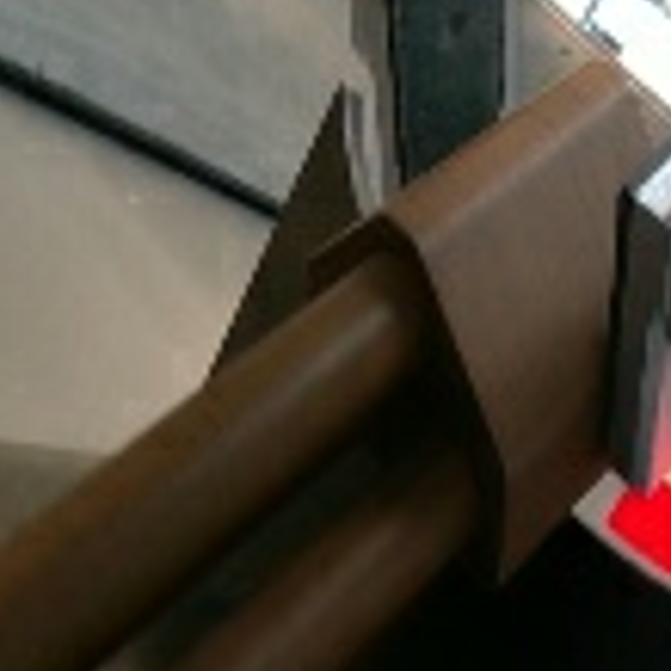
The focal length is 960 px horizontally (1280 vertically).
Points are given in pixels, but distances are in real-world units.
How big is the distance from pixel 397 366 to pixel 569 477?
0.028 metres

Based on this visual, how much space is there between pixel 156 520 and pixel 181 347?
0.174 meters

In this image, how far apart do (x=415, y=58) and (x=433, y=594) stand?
0.067 meters

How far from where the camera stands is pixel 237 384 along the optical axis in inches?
4.36

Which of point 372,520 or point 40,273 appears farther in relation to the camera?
point 40,273

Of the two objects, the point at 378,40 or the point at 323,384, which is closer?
the point at 323,384

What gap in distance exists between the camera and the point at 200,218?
0.370 m

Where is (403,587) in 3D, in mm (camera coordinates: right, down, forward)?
(8, 24, 118)

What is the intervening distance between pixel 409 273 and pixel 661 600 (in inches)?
2.28

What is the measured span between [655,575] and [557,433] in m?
0.034

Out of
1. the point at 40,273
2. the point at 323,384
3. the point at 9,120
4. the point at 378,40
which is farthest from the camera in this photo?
the point at 9,120

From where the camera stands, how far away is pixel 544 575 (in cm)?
15.1

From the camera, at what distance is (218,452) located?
4.21 inches

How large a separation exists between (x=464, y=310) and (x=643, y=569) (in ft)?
0.166

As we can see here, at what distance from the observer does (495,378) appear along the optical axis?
115 millimetres

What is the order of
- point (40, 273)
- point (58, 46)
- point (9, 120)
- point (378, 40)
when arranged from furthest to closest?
point (58, 46) → point (9, 120) → point (40, 273) → point (378, 40)

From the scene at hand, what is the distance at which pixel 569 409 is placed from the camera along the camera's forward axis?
12.0 centimetres

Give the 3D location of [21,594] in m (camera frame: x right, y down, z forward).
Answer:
(-0.031, 0.020, 0.100)

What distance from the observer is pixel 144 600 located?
0.342 ft

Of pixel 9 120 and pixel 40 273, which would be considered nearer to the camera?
pixel 40 273

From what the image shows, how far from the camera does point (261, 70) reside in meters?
0.441

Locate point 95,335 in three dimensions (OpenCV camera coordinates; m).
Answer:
(-0.057, 0.001, 0.248)

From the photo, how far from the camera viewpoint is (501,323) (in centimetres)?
11.6
